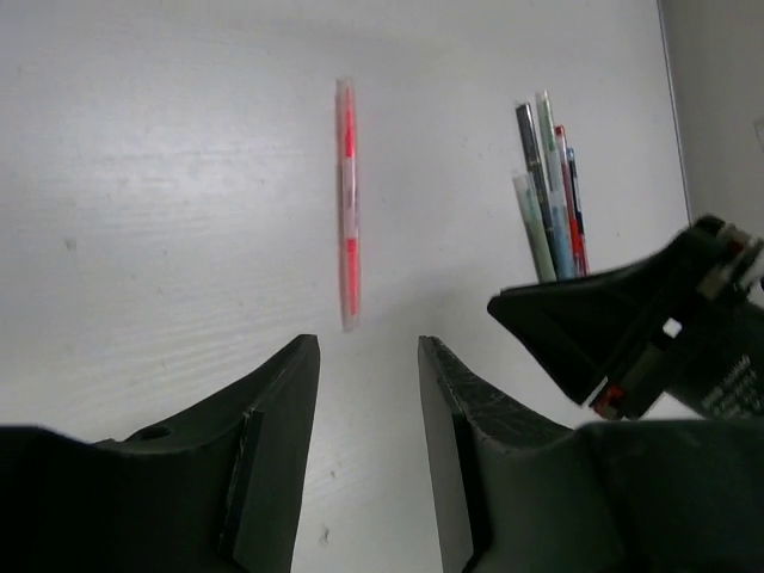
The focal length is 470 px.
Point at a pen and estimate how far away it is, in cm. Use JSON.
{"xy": [346, 94], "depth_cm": 28.7}
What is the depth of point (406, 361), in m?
0.305
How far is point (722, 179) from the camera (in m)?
0.607
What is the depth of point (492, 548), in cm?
6.3
